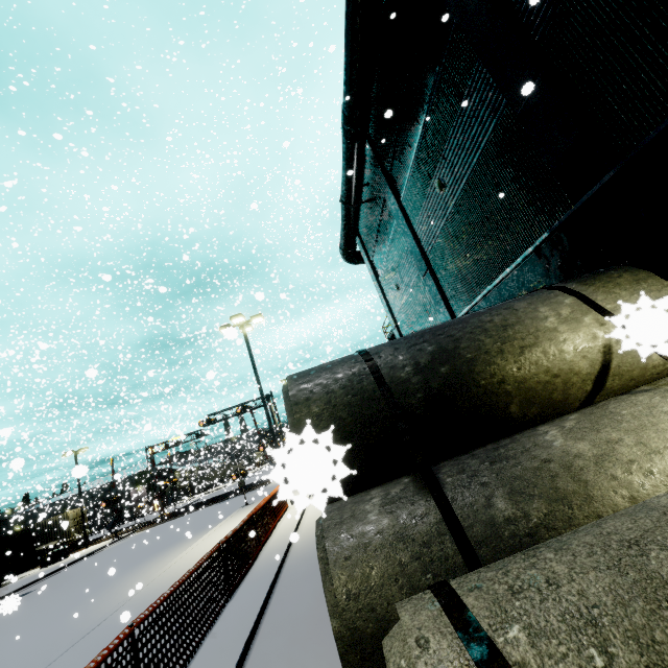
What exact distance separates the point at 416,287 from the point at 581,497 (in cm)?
1398

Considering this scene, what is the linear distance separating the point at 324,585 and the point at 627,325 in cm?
338

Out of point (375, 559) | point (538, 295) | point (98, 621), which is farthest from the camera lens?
point (98, 621)

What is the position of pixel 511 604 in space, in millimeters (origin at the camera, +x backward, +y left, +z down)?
(-1340, -714, 1087)

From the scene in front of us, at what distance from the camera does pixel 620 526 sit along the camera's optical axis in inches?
61.1

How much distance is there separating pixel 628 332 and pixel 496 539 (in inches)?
124

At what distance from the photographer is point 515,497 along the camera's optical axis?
122 inches

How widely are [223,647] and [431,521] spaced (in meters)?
4.76

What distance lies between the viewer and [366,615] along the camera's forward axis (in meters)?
2.70

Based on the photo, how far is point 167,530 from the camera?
26656 mm

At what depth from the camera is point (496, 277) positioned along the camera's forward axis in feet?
32.5

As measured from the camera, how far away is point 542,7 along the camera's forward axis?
19.8 ft

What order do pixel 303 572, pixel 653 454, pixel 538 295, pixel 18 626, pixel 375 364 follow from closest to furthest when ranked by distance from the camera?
pixel 653 454 < pixel 375 364 < pixel 538 295 < pixel 303 572 < pixel 18 626

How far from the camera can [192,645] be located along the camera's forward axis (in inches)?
216

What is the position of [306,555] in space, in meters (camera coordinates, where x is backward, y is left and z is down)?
(-8.72, 0.72, 5.79)

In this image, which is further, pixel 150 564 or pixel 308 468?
pixel 150 564

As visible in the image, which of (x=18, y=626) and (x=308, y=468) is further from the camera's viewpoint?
(x=18, y=626)

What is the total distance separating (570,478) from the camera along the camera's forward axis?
3.13 metres

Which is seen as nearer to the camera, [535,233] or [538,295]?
[538,295]

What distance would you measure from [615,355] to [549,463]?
6.91 feet

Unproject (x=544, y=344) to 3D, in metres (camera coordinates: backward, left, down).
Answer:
(-4.37, -2.75, 0.14)

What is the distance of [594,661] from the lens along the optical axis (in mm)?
1129

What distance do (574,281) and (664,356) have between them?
68.7 inches
